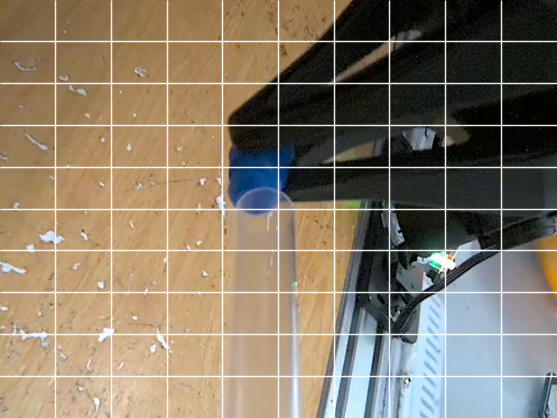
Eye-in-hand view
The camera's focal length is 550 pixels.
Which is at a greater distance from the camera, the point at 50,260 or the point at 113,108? the point at 113,108
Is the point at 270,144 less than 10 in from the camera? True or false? true
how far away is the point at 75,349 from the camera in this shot about 9.6 in
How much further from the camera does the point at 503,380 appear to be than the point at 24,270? about 12.9 in
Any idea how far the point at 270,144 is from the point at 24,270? about 5.9 in
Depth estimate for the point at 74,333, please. about 9.7 in
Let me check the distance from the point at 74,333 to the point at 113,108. about 4.9 in
